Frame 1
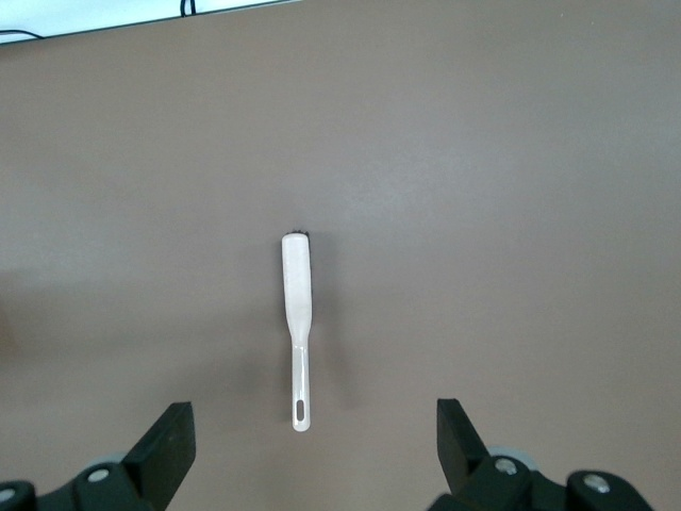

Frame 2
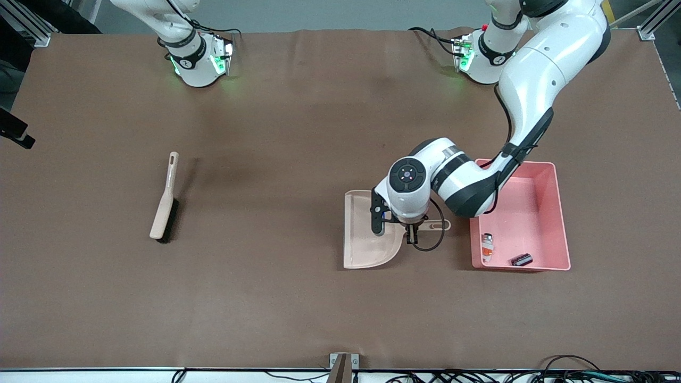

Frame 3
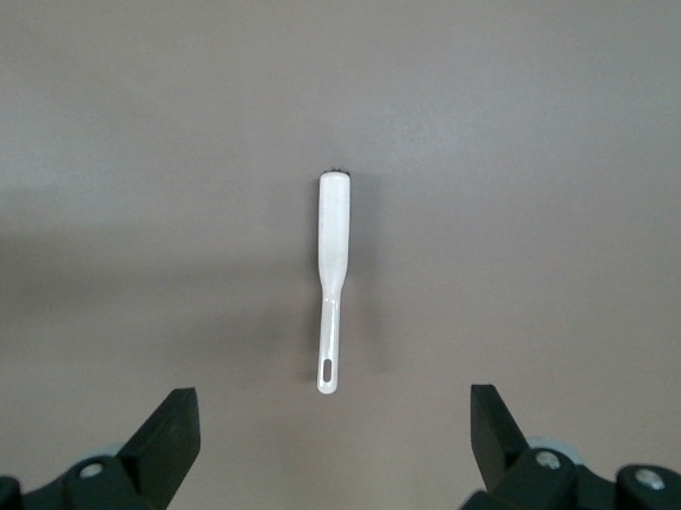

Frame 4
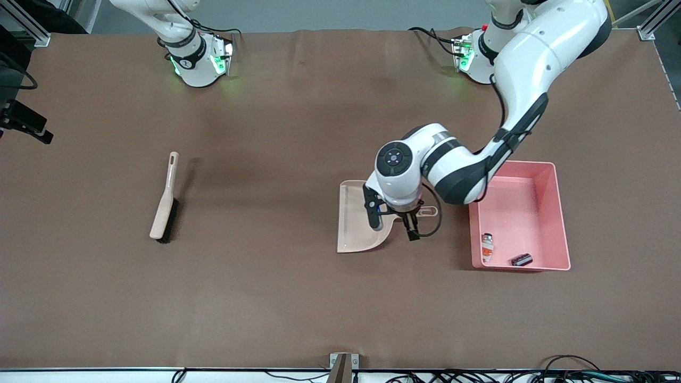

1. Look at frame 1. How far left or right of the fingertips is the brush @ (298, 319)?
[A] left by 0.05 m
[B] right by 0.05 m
A
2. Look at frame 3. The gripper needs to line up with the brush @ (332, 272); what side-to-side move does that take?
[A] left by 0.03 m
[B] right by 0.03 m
A
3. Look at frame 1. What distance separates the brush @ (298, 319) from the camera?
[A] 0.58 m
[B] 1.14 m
A
